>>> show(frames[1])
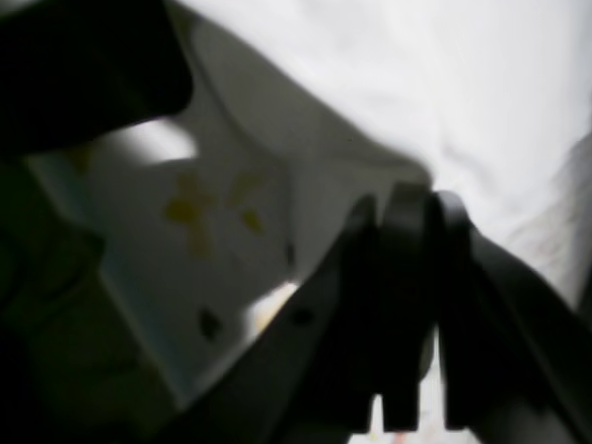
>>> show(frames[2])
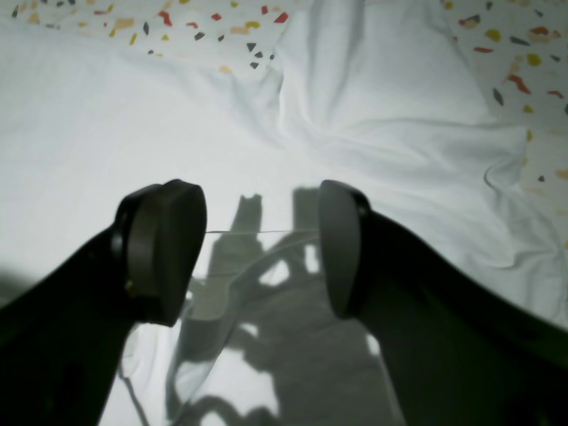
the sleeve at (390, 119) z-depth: 273 millimeters
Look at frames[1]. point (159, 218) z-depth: 136 millimeters
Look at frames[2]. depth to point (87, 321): 66 millimeters
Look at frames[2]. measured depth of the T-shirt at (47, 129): 244 millimeters
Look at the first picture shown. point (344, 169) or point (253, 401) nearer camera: point (253, 401)
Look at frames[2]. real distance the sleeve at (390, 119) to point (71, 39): 286 millimeters
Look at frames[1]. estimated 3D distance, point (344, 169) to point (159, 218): 73 millimeters
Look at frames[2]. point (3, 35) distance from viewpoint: 263 millimeters
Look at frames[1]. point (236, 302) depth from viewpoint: 157 millimeters
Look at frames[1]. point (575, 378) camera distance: 61 millimeters
